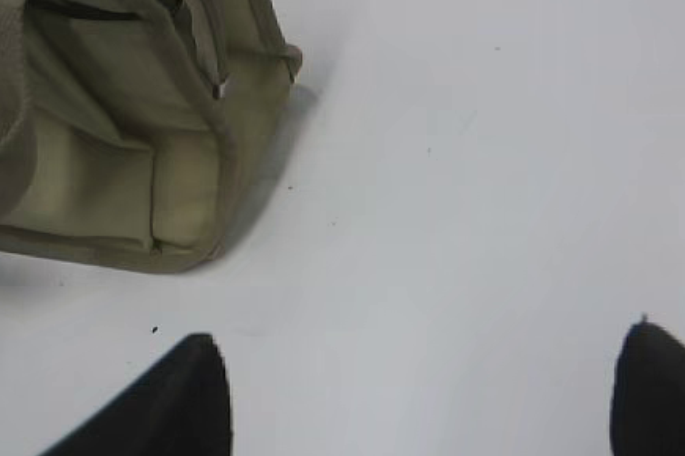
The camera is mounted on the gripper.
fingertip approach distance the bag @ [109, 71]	17 centimeters
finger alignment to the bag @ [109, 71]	11 centimeters to the left / 1 centimeter up
